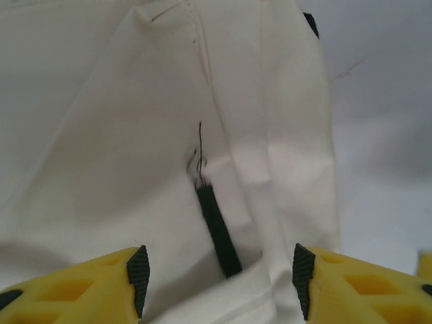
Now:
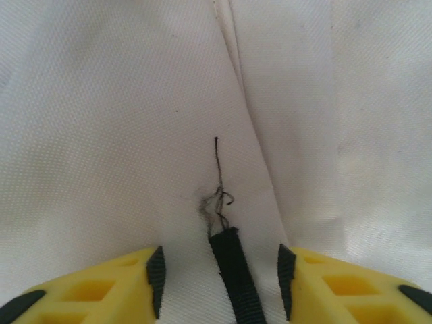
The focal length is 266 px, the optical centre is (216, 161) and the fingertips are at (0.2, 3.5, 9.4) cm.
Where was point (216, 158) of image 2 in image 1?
[199, 136]
